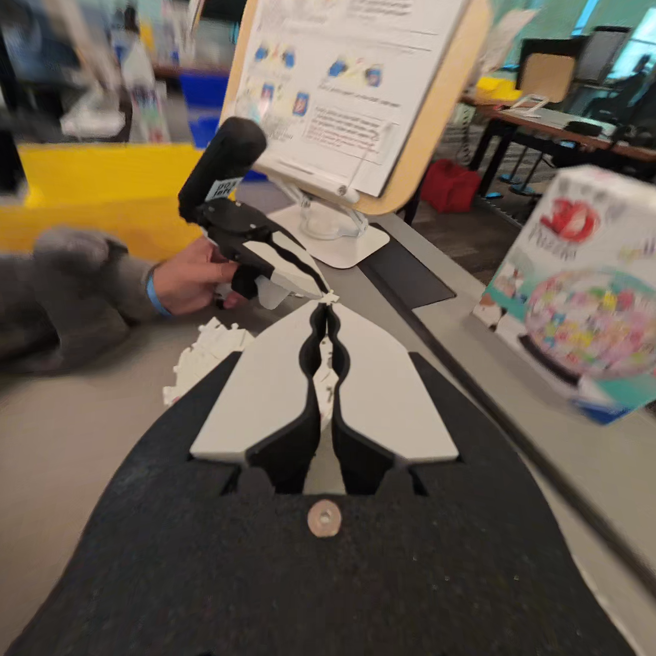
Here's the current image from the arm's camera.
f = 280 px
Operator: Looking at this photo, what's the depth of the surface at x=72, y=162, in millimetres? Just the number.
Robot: 449
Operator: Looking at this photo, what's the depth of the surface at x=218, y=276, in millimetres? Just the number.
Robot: 293
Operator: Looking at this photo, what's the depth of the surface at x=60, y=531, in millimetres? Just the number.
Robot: 200
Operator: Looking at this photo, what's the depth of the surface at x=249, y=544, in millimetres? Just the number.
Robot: 46
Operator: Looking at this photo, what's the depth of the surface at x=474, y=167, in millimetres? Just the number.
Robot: 2536
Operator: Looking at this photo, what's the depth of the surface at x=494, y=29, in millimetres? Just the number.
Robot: 2485
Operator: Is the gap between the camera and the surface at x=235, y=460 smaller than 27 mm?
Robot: No
